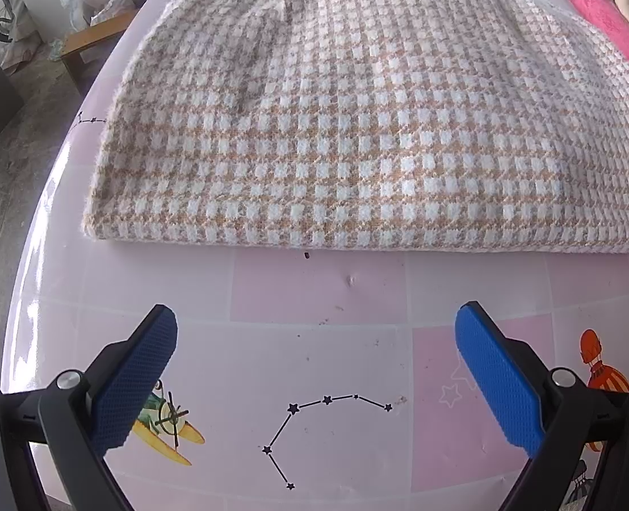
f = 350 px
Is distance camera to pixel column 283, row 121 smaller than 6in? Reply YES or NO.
NO

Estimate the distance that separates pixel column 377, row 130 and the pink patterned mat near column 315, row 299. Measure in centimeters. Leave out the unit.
10.0

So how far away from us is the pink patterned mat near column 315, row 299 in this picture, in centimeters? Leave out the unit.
18.9

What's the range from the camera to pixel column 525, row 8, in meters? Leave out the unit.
0.222

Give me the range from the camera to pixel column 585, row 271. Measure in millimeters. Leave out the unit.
193

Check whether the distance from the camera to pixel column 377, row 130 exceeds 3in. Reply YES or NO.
YES

